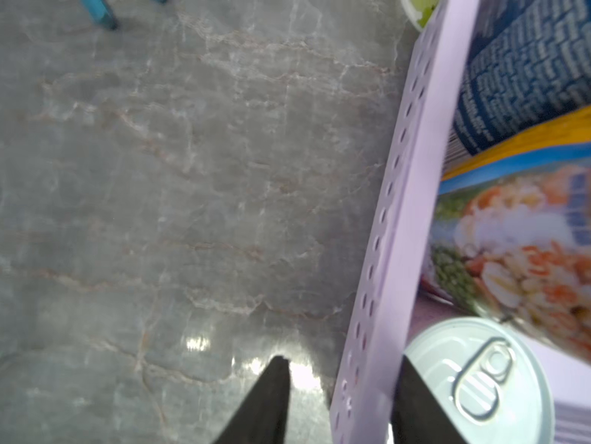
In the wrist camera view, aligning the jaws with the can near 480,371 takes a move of 6.5 centimetres to the right and 1.8 centimetres down.
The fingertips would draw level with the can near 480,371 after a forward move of 1.1 centimetres.
